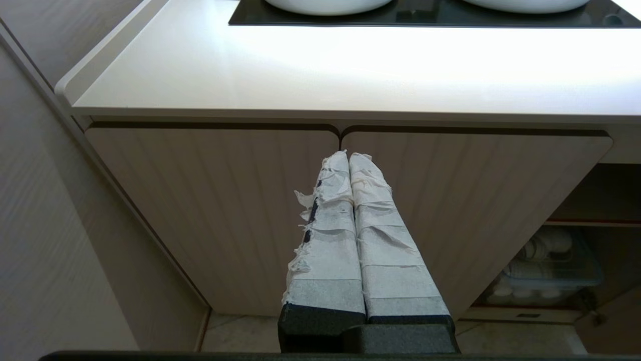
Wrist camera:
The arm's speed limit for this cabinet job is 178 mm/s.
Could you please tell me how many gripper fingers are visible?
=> There are two gripper fingers visible.
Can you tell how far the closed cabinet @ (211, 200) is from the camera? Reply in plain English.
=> 63.8 cm, roughly.
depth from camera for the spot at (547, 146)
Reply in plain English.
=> 49.5 cm from the camera.
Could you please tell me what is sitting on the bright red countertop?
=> The countertop is actually white; white cookware or dishes sit on its black cooktop.
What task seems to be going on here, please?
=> The gripper seems to be reaching towards the kitchen cabinet doors, perhaps to open or close one.
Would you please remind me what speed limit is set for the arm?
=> The arm's speed limit is set to 178 mm/s.
